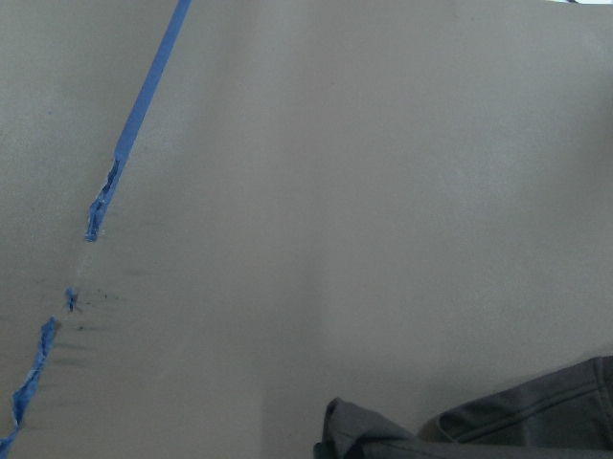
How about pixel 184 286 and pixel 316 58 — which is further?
pixel 316 58

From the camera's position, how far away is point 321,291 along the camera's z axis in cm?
24.9

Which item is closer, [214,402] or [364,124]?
[214,402]

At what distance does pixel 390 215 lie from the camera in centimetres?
26.9

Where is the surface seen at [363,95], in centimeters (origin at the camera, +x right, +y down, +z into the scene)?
(3.9, -9.4, 30.5)

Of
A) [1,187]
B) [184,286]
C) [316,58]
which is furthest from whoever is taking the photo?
[316,58]

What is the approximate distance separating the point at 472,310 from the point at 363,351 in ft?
0.216

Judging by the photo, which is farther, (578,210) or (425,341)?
(578,210)

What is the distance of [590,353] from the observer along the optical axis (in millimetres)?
240

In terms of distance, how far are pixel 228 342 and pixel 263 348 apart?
19mm

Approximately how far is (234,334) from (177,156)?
119mm

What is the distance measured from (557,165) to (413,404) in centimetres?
18.0

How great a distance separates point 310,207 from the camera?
0.885 feet

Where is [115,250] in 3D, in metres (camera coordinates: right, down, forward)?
(-0.109, 0.010, 0.254)

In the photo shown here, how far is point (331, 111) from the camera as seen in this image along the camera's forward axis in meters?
0.299

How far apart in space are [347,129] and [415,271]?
0.104 metres

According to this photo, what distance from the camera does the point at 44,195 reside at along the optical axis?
267 millimetres

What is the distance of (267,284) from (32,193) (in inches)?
6.04

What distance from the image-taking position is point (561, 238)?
0.267m

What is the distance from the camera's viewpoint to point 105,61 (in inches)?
12.18

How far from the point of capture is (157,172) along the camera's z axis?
0.276 m

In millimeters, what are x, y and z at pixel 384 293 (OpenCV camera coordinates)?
(43, 34, 250)

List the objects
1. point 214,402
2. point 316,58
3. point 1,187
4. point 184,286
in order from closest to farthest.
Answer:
point 214,402
point 184,286
point 1,187
point 316,58
